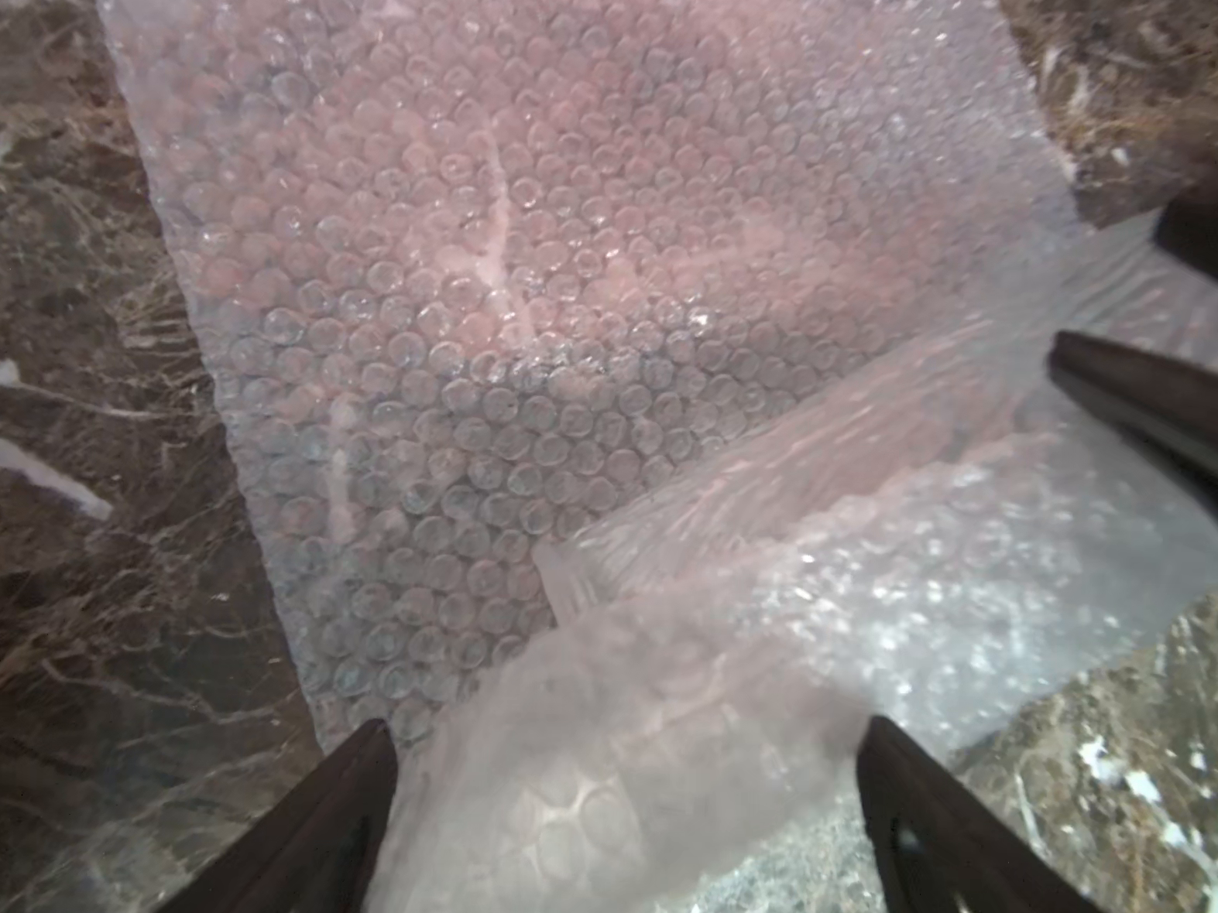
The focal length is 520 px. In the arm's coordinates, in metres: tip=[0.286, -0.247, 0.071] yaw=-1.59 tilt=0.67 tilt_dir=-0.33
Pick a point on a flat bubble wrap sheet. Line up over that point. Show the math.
Flat bubble wrap sheet: at (536, 282)
Going straight down, the gripper lands at: (576, 673)
Gap right in the image ≈ -0.015 m
Gap up in the image ≈ 0.108 m
Image right, in the arm's axes = (cos(yaw), sin(yaw)) = (cos(-1.59), sin(-1.59)) = (-0.019, -1.000)
Image up, in the arm's axes = (-sin(yaw), cos(yaw)) = (1.000, -0.019)
Move = gap right × image right + gap up × image up = -0.015 × (-0.019, -1.000) + 0.108 × (1.000, -0.019) = (0.108, 0.013) m
Target = tip + move = (0.286, -0.247) + (0.108, 0.013) = (0.394, -0.234) m
Length of the move = √(0.108² + 0.013²) = 0.109 m
Already lined up (within 0.02 m)? 0.109 ≥ 0.02, so no
